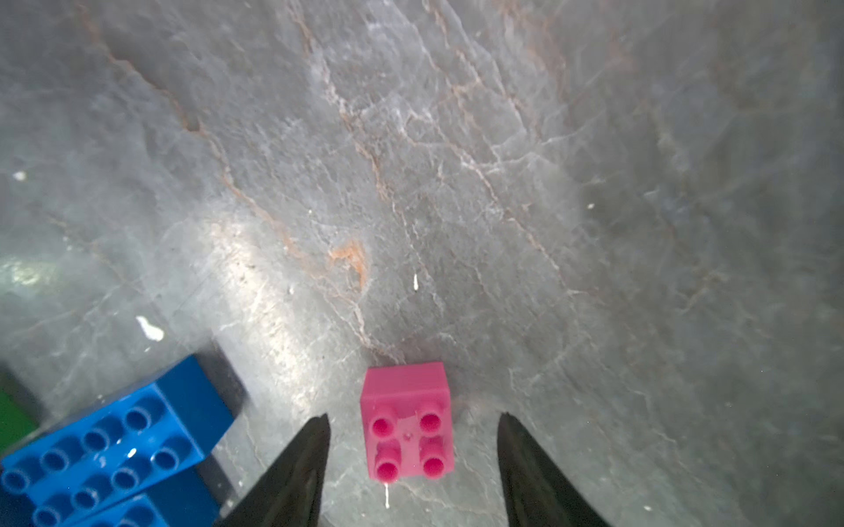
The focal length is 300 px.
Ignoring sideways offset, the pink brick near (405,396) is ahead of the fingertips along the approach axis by 11 mm.
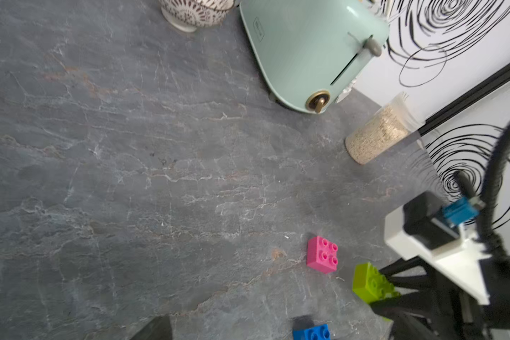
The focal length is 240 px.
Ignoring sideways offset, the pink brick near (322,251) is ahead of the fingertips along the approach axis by 158 mm.
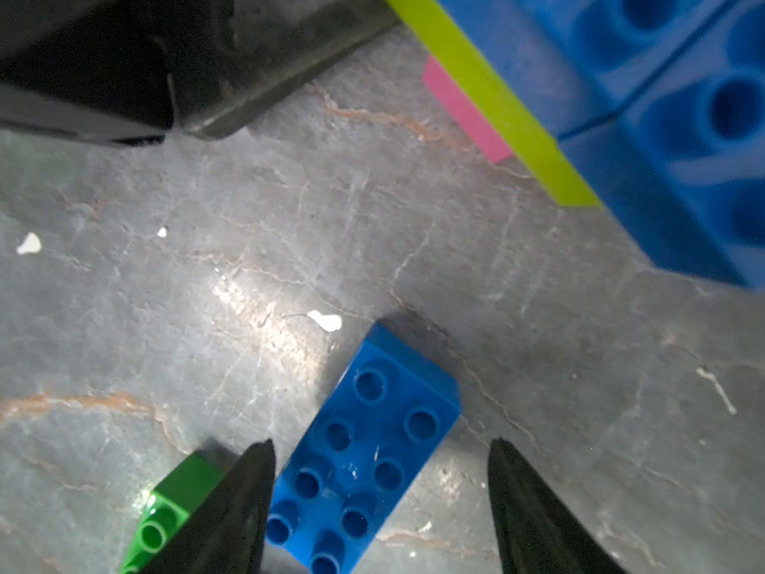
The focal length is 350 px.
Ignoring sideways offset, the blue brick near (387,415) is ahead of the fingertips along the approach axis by 5 mm.
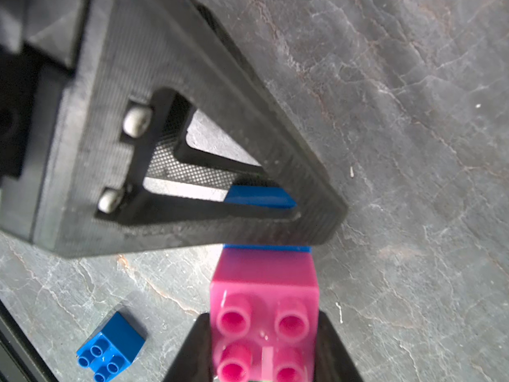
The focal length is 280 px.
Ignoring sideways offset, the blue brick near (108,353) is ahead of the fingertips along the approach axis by 59 mm.
